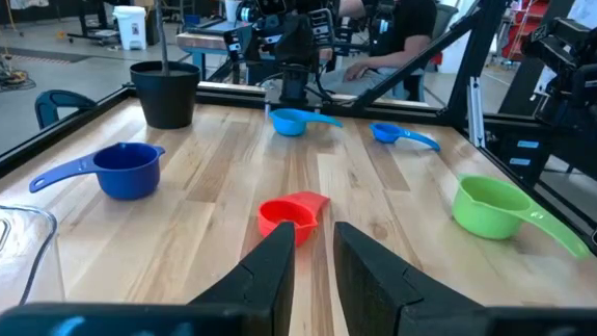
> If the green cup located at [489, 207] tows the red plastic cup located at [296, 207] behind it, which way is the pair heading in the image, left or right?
right
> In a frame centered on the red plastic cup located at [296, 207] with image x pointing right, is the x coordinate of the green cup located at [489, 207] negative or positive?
positive
